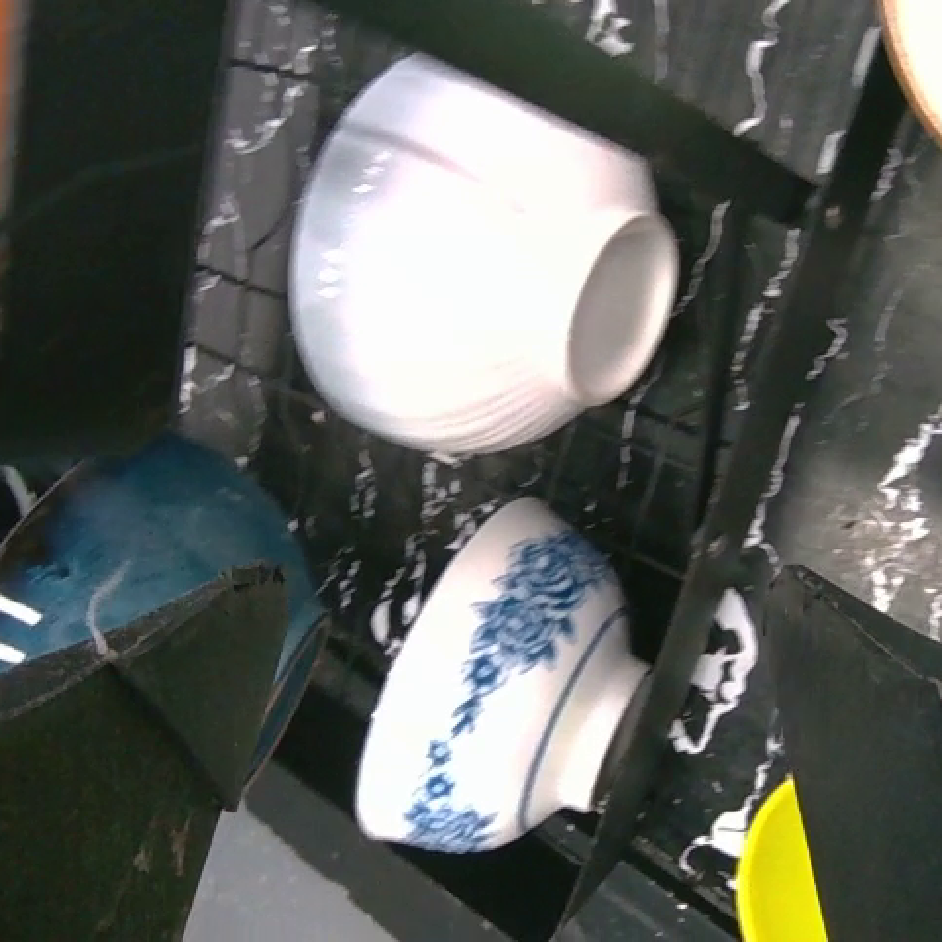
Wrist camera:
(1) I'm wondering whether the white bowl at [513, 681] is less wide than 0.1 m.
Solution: yes
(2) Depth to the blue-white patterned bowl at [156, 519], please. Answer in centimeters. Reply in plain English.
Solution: The range from the camera to the blue-white patterned bowl at [156, 519] is 21.0 cm.
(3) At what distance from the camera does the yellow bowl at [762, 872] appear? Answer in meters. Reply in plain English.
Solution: The camera sees the yellow bowl at [762, 872] at a depth of 0.258 m.
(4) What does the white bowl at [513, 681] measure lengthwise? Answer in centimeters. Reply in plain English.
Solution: The span of the white bowl at [513, 681] along its longest direction is 10.0 cm.
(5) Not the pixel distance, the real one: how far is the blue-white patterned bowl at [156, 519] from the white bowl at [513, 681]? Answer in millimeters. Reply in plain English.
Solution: The Euclidean distance from the blue-white patterned bowl at [156, 519] to the white bowl at [513, 681] measures 100 mm.
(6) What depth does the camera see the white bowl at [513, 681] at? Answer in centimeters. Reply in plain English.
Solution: From the viewpoint of this photo, the white bowl at [513, 681] is 22.9 cm away.
